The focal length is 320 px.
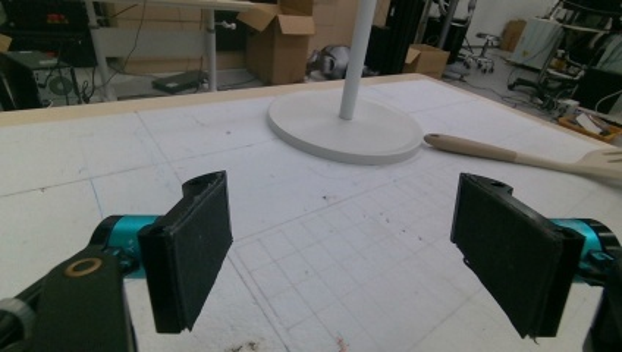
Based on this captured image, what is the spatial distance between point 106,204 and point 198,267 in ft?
0.737

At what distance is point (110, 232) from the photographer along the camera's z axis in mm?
75

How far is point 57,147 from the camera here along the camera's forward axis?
1.023 ft

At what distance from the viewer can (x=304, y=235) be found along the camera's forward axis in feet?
0.830

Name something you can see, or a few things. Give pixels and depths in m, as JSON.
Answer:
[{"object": "stand", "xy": [345, 128], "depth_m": 0.406}]

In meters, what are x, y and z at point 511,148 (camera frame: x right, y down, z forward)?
(0.284, -0.038, 0.449)

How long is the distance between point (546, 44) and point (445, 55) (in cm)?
177.2

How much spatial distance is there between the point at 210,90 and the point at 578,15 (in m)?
3.485

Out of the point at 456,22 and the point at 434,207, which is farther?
the point at 456,22

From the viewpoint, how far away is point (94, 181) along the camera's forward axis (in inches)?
10.90

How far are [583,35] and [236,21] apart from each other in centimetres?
334.2

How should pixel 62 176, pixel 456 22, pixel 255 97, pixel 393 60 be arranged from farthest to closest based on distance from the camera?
pixel 456 22 > pixel 393 60 > pixel 255 97 > pixel 62 176

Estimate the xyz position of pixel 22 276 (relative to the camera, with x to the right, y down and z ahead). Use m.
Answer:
(-0.177, 0.062, 0.194)

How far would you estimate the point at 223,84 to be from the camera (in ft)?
7.884

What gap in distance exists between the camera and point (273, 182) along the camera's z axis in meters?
0.309

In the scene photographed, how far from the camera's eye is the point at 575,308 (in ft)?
0.741

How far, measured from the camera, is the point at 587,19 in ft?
9.797

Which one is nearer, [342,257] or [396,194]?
[342,257]
